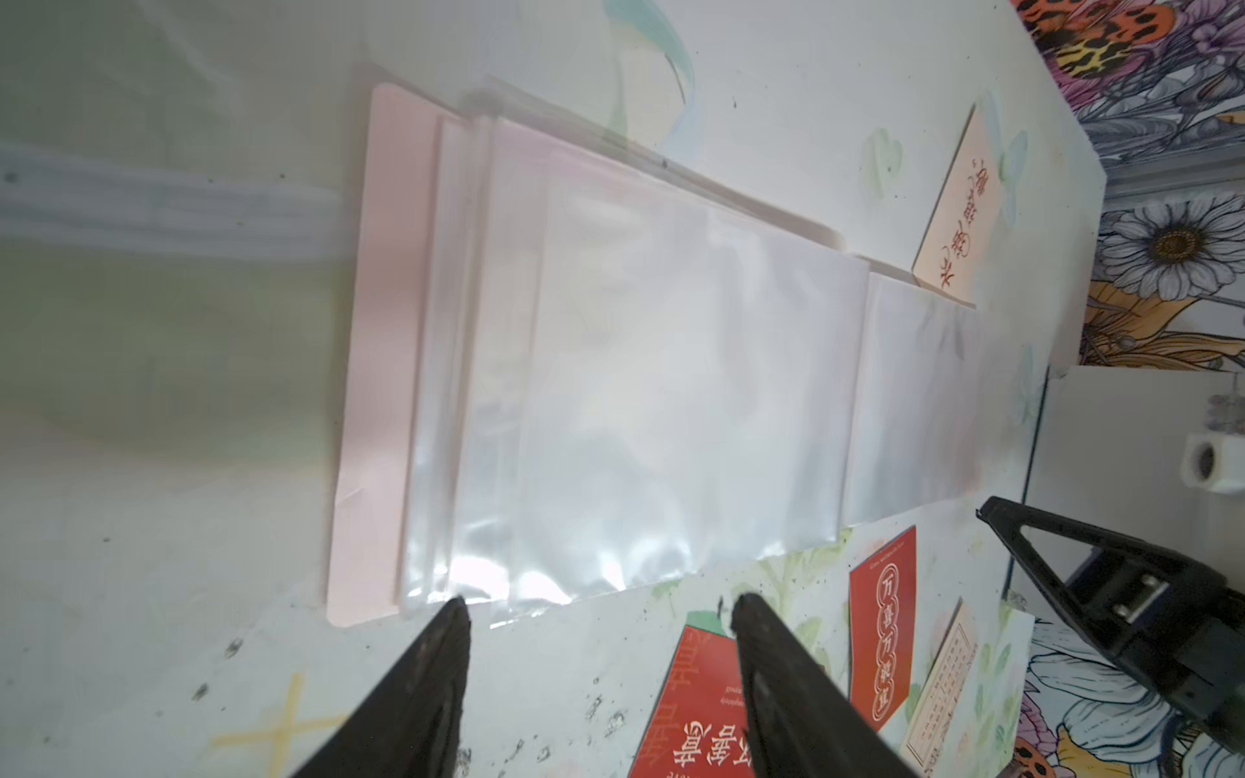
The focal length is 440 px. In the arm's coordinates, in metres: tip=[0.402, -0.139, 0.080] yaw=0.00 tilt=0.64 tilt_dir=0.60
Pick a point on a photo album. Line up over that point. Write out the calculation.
Photo album: pixel (640, 370)
Going straight down, the gripper lands at: (509, 510)
Gap right in the picture ~ 0.052 m
Gap up in the picture ~ 0.043 m
Picture right, in the arm's axes = (cos(yaw), sin(yaw)) = (cos(0.00), sin(0.00)) = (1.000, 0.000)
Picture up, in the arm's axes = (-sin(yaw), cos(yaw)) = (0.000, 1.000)
Move = gap right * picture right + gap up * picture up = 0.052 * (1.000, 0.000) + 0.043 * (0.000, 1.000) = (0.052, 0.043) m
New position = tip + move = (0.402, -0.139) + (0.052, 0.043) = (0.454, -0.096) m
Distance to move = sqrt(0.052**2 + 0.043**2) = 0.067 m
Lined up already (within 0.02 m)? 0.067 >= 0.02, so no
